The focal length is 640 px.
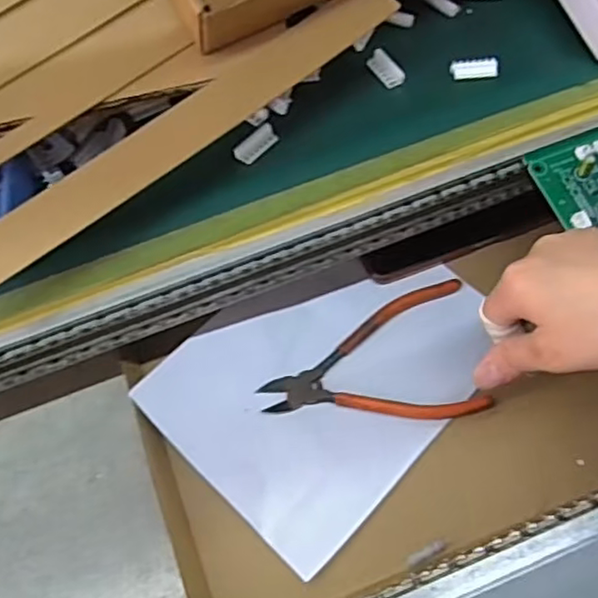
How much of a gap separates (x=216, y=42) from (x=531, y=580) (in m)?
0.308

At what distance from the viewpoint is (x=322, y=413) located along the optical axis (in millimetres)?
424

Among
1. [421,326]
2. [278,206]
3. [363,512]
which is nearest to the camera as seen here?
[278,206]

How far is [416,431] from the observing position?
423 mm

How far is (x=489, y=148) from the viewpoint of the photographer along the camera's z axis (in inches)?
15.22

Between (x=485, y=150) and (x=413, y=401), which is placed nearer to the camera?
(x=485, y=150)

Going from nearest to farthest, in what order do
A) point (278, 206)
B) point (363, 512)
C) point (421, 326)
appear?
point (278, 206) → point (363, 512) → point (421, 326)

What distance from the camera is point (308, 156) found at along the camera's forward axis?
389 millimetres

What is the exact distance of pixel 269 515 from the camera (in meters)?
0.399

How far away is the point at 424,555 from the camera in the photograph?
39.0 centimetres

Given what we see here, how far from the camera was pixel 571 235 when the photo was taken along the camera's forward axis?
0.312 metres

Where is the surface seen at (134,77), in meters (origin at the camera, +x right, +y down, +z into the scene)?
(-0.087, -0.117, 0.336)

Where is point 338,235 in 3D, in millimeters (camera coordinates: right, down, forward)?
(23, -38, 374)

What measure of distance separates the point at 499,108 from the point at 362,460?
0.778 ft

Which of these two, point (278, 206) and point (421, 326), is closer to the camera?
point (278, 206)

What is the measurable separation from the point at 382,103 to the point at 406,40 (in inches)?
2.13

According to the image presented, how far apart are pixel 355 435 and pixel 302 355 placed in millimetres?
65

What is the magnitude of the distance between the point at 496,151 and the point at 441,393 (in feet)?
0.527

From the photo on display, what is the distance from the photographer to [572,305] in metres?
0.293

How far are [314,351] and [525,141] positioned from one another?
0.629 feet

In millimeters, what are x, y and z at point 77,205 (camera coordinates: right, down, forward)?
(-109, -46, 312)

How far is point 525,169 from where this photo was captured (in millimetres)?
387
